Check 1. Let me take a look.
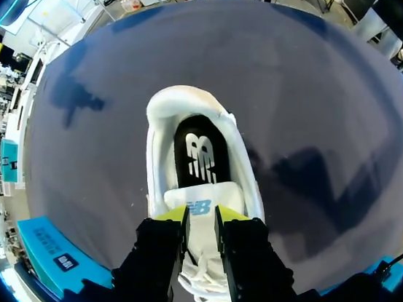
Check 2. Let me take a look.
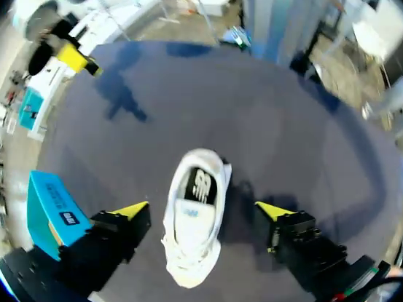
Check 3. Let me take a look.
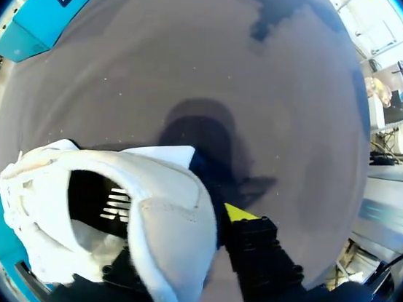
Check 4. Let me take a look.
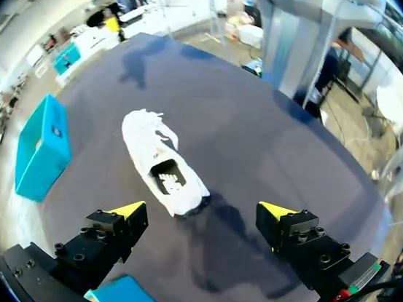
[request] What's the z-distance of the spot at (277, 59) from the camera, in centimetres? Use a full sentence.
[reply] Along the camera's viewing axis, the spot at (277, 59) is 57.1 cm out.
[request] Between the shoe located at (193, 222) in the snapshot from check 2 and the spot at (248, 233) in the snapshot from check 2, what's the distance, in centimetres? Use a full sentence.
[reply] In the real scene, the shoe located at (193, 222) in the snapshot from check 2 and the spot at (248, 233) in the snapshot from check 2 are separated by 13.9 cm, point to point.
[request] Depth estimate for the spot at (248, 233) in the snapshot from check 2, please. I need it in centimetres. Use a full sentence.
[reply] The spot at (248, 233) in the snapshot from check 2 appears at a camera distance of 27.8 cm.
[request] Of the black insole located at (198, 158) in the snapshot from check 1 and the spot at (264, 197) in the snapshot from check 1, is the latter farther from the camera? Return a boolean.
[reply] True
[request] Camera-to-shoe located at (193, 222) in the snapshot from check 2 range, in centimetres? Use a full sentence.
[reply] From where the picture was taken, the shoe located at (193, 222) in the snapshot from check 2 is about 22.1 cm away.
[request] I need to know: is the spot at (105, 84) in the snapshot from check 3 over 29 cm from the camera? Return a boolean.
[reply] False
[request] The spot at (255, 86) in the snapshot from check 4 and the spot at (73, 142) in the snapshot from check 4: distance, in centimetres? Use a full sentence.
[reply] Taking depth into account, the spot at (255, 86) in the snapshot from check 4 and the spot at (73, 142) in the snapshot from check 4 are 66.2 cm apart.
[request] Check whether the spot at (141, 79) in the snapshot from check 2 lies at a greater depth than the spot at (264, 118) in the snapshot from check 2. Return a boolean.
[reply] True
